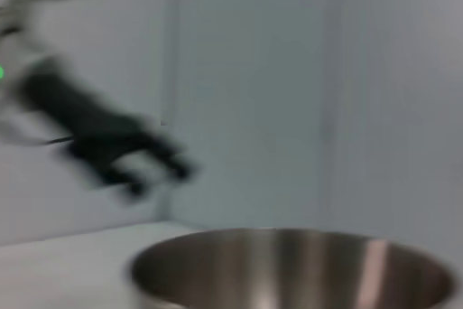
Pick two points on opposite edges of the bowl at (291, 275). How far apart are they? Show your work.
Physical size ≈ 21.2 cm
Opposite edges: (131, 278), (455, 278)
Size in the image = 455 - 131 = 324 px
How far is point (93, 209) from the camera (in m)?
0.91
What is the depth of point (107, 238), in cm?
86.4
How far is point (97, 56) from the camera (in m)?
0.90
